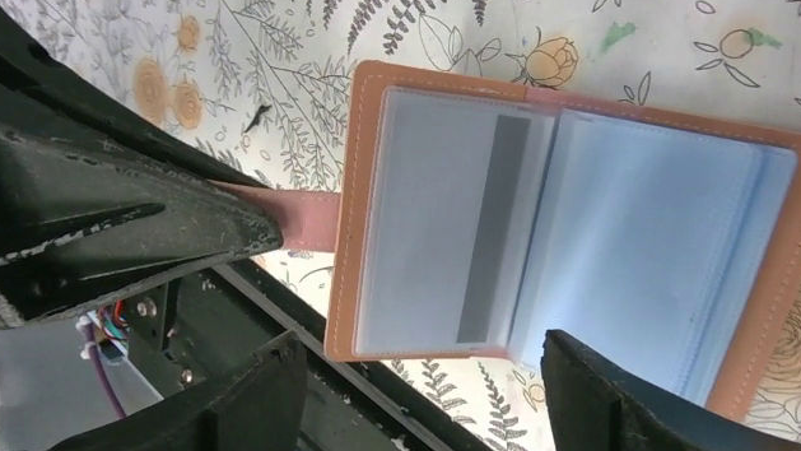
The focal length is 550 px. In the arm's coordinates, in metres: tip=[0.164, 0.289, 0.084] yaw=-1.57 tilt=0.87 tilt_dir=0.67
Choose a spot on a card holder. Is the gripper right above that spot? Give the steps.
Card holder: at (610, 221)
Spot straight below the gripper: (535, 290)
Gap right in the picture ≈ 0.026 m
Gap up in the picture ≈ 0.027 m
Picture right, in the arm's axes = (cos(yaw), sin(yaw)) = (cos(-1.57), sin(-1.57)) = (0.001, -1.000)
Picture up, in the arm's axes = (-sin(yaw), cos(yaw)) = (1.000, 0.001)
Move = gap right · picture right + gap up · picture up = 0.026 · (0.001, -1.000) + 0.027 · (1.000, 0.001) = (0.027, -0.026) m
Goal = tip + move = (0.164, 0.289) + (0.027, -0.026) = (0.191, 0.263) m
Distance to move = √(0.027² + (-0.026)²) = 0.037 m
Lined up (within 0.02 m)? 0.037 ≥ 0.02, so no
